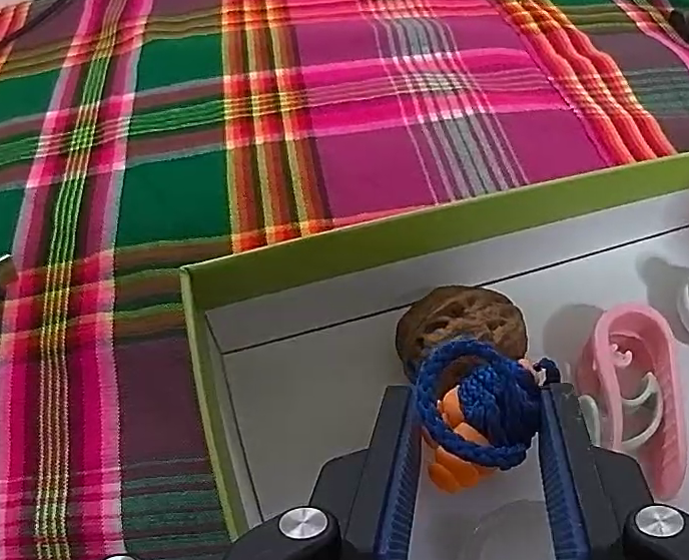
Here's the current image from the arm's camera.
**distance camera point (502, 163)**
Looks like 19.5 cm.

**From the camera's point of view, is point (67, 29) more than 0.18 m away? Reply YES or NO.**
YES

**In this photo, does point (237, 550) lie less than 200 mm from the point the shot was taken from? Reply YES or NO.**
YES

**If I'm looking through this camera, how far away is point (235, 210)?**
Roughly 18.5 cm.

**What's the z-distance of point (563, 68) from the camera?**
Estimated at 23.0 cm.

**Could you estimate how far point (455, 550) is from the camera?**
12.4 cm.

